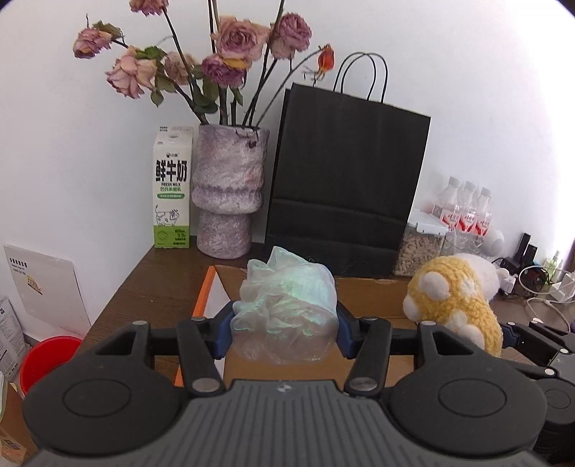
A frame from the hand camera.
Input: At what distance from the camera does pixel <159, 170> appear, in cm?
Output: 43.0
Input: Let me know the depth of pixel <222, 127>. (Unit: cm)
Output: 38.3
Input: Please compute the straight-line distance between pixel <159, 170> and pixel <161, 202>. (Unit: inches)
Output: 2.4
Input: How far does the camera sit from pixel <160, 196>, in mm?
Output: 450
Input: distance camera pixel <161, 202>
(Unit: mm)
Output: 454
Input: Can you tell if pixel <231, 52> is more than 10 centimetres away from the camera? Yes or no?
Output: Yes
